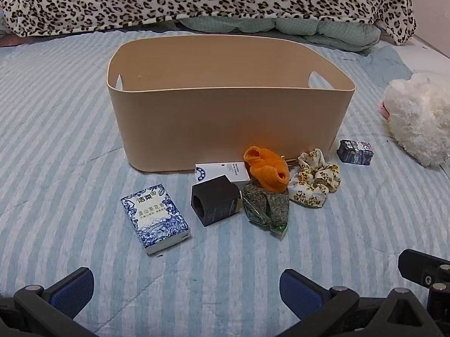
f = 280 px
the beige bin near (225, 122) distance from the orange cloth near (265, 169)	6.4 centimeters
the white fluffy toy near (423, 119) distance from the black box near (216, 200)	39.1 centimeters
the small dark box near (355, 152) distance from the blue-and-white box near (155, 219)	29.6 centimeters
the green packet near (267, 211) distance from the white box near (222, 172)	7.5 centimeters
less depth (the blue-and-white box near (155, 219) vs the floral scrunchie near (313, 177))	the blue-and-white box
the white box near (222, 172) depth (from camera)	32.2 centimeters
